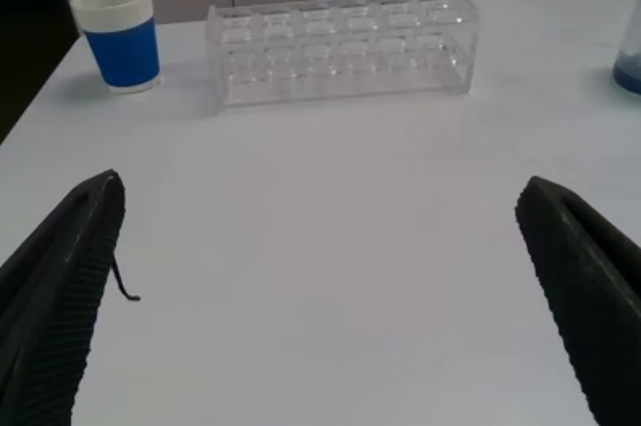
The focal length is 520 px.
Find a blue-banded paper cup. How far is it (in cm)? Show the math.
Pixel: (117, 26)
Edges: (113, 5), (129, 91)
Apparent size = sqrt((129 - 113)^2 + (91 - 5)^2) = 87 px
Physical size ≈ 8.4 cm
Depth = focal length * physical size / apparent size = 520 * 8.4 / 87 = 50.2 cm
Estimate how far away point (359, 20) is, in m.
0.468
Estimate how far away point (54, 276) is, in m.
0.084
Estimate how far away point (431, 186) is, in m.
0.380
